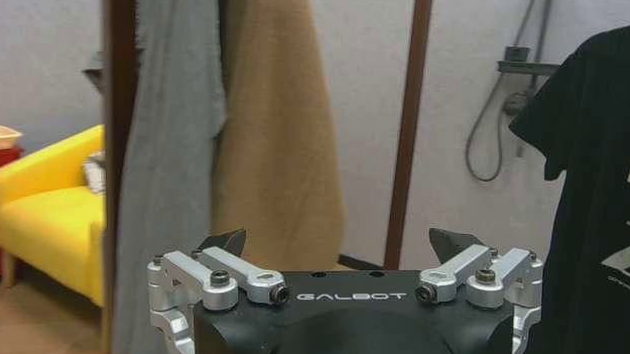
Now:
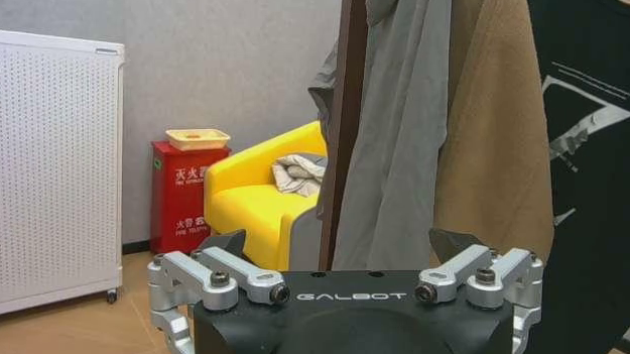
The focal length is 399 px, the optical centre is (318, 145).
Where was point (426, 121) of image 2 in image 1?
[189, 104]
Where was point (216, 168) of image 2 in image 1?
[2, 174]
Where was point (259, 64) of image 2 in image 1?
[58, 43]
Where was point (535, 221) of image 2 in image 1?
[324, 208]
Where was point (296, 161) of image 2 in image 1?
hidden
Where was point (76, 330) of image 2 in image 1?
out of view
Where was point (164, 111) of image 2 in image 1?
out of view
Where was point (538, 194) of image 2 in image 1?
[324, 178]
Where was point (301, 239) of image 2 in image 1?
hidden
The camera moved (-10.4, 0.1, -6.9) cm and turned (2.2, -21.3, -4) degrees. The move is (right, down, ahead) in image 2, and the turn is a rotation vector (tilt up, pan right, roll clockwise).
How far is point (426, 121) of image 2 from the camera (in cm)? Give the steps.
Same point in image 1: (189, 104)
Lens distortion: small
With the camera's turn undone = (189, 104) rotated by (-2.2, 21.3, 4) degrees = (344, 118)
Parallax in x = 344 - 426 = -82 px
Pixels from centre = 344 - 318 = 26 px
Depth = (focal length * move right - pixels from centre * move ahead) / parallax = (399 * (-10.4) - 26 * (-6.9)) / (-82) = (-4149.6 - (-179.4)) / (-82) = -3970.2 / (-82) = 48.4 cm
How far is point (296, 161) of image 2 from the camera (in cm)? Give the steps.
Same point in image 1: hidden, so can't triangulate
Estimated depth ~ 203.4 cm
